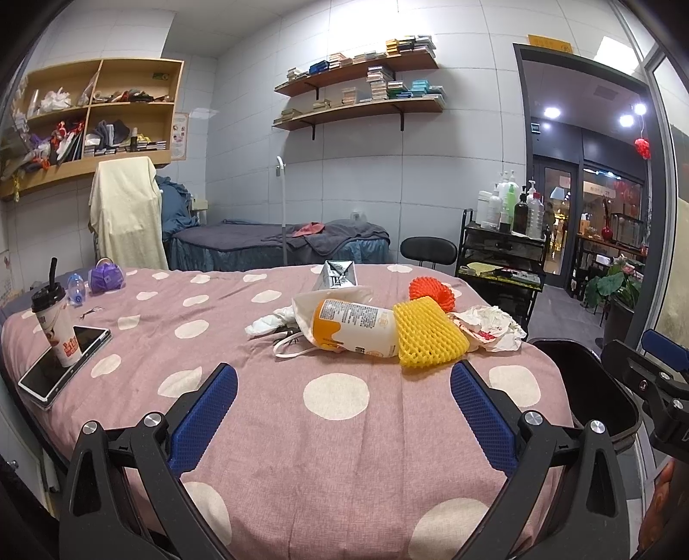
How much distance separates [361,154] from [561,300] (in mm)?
3366

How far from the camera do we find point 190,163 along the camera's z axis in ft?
7.865

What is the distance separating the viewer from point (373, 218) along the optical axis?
164.3 cm

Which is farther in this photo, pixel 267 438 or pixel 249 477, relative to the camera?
pixel 267 438

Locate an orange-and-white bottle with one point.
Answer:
(355, 328)

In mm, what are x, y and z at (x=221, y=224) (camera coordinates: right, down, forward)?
(-1178, -614, 2253)

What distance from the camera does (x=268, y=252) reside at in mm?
1176

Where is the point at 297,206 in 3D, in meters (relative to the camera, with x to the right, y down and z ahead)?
(-0.375, -0.643, 1.960)

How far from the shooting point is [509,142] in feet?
3.465

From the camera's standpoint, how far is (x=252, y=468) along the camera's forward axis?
17.3 cm

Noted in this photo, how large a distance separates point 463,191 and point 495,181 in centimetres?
19.9

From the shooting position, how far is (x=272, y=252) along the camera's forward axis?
116.2cm

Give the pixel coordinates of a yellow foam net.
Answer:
(429, 332)

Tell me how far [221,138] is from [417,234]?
2355 millimetres

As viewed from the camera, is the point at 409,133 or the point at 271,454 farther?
the point at 409,133

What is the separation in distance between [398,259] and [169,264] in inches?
70.63

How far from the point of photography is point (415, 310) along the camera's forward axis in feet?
1.030

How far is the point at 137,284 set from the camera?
0.680m

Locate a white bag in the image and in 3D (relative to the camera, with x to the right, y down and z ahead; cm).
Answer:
(332, 299), at (-1.7, 1.3, 33.9)

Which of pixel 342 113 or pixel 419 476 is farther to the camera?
pixel 342 113

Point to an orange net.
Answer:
(432, 292)
